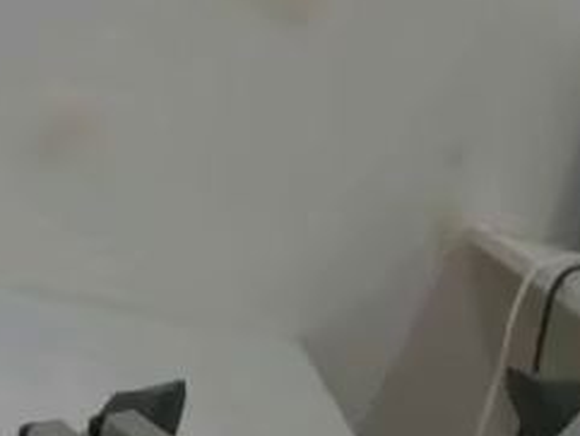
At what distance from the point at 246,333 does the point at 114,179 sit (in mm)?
192

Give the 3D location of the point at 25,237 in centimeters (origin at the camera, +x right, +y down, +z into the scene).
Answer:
(-23.2, 1.7, 70.3)

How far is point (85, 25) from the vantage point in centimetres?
68.2

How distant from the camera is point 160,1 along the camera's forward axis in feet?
2.272

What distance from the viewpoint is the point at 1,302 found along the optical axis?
0.674m

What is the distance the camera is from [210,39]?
70.9 cm

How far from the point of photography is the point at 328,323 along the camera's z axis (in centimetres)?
79.0

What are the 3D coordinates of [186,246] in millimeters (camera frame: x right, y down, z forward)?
(-95, 27, 741)

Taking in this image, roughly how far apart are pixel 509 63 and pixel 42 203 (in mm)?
466

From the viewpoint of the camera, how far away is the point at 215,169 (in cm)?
73.3

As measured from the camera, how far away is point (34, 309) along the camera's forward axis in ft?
2.223

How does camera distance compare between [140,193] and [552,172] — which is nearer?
[140,193]

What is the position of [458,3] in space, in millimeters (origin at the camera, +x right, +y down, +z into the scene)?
(163, -207, 759)

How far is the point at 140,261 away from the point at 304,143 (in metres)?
0.187

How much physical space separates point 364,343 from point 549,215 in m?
0.238

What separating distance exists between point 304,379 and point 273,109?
9.68 inches

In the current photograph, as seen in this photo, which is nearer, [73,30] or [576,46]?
[73,30]

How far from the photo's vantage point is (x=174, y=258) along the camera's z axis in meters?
0.740

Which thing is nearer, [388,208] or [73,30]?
[73,30]

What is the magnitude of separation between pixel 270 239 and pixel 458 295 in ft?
0.693

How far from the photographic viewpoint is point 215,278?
753mm
